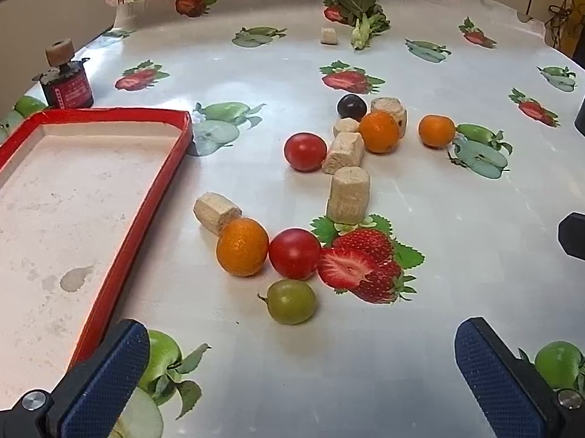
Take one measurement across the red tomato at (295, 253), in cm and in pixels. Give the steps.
True span ≈ 3.0 cm
Edge pixels: (269, 247), (318, 259)
Span in the image = √((318 − 269)² + (259 − 247)²) = 50 px
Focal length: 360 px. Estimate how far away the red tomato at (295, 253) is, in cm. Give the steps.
Distance = focal length × true span ÷ span in the image = 360 × 3.0 ÷ 50 = 21.6 cm
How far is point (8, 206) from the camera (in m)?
0.26
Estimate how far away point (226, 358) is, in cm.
19.1
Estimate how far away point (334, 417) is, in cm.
17.0
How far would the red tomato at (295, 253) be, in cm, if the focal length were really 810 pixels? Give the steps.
Distance = focal length × true span ÷ span in the image = 810 × 3.0 ÷ 50 = 48.6 cm
